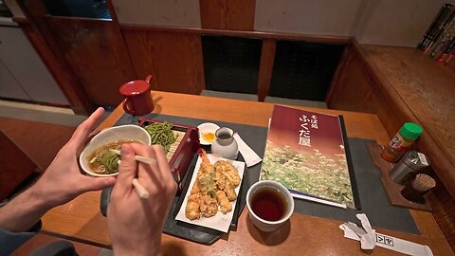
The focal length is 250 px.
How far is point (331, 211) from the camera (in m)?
0.450
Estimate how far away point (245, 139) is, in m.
0.582
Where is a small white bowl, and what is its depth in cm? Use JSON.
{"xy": [109, 138], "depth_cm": 48.0}
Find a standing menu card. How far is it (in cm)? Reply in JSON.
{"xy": [310, 156], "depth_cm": 53.2}
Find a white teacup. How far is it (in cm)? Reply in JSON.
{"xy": [269, 205], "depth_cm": 43.6}
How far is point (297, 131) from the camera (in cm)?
59.3
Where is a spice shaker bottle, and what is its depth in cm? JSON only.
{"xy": [401, 141], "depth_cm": 51.1}
